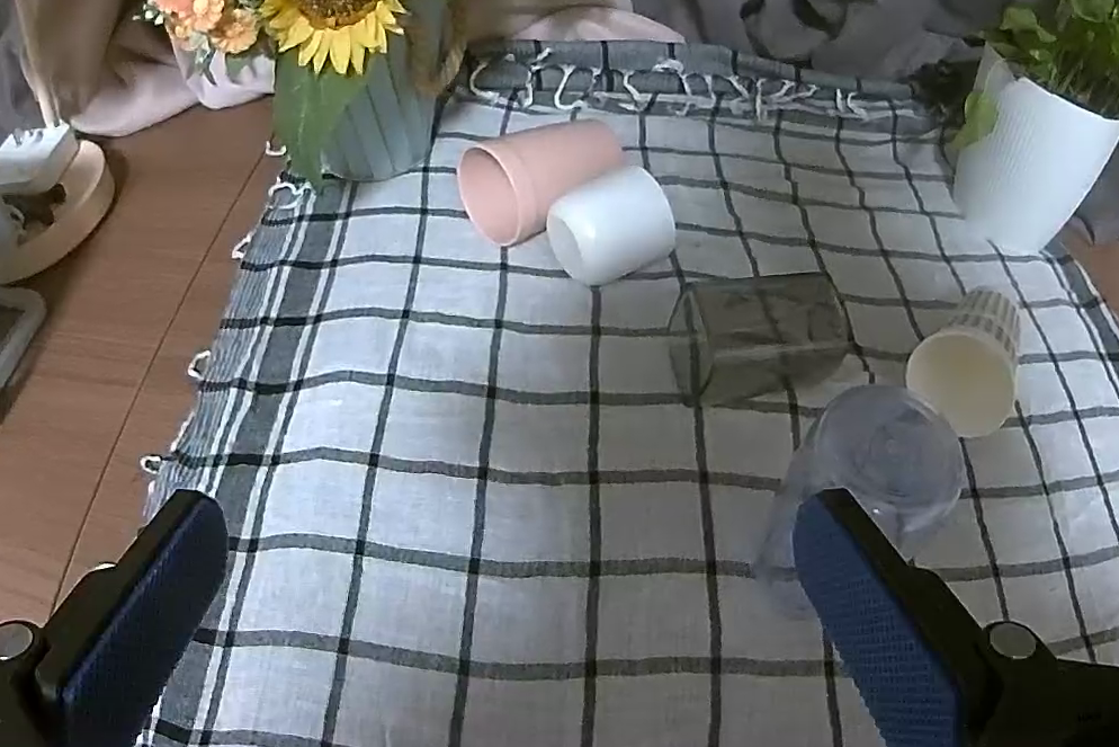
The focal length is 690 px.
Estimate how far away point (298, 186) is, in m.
0.548
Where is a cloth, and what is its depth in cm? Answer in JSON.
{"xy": [490, 649], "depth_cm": 29.7}
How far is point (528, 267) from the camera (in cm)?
47.4
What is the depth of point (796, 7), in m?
0.558
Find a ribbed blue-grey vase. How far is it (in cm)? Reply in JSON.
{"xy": [383, 135], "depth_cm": 51.7}
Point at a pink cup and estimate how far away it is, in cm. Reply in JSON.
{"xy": [515, 177], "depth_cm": 44.1}
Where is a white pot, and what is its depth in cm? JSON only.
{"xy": [1027, 177], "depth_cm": 42.9}
